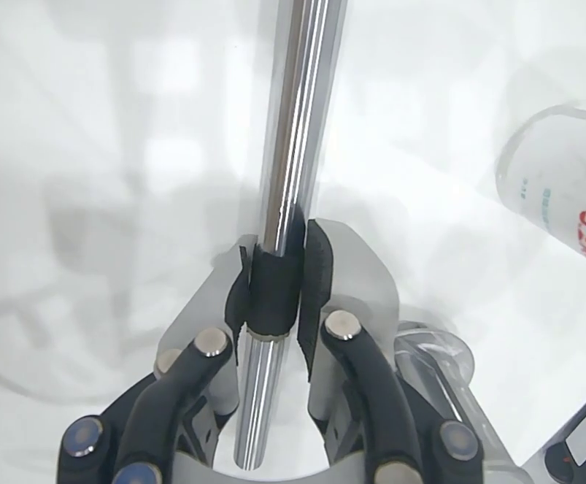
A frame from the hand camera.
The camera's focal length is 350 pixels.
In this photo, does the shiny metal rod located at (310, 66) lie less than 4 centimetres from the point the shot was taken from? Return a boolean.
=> false
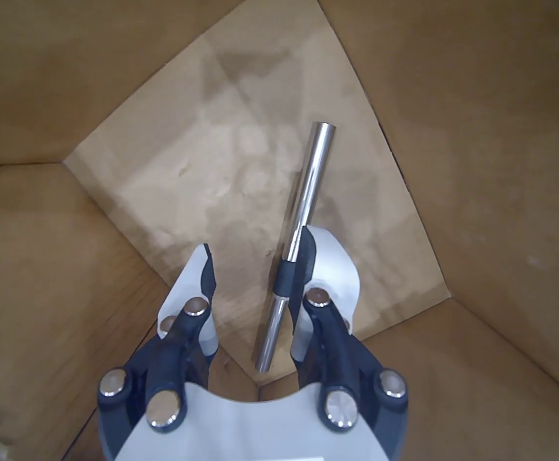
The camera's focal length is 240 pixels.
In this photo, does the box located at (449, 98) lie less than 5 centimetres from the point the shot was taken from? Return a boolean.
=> false
